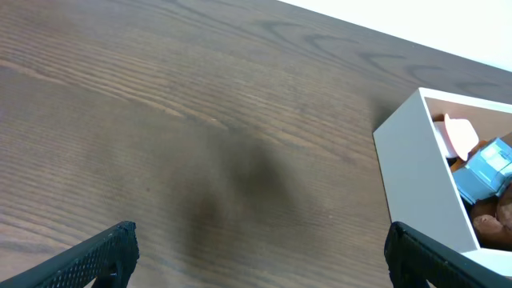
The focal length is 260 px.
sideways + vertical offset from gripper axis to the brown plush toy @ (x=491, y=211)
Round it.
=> Right: 27 cm; down: 13 cm.
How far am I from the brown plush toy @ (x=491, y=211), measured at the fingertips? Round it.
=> 34 cm.
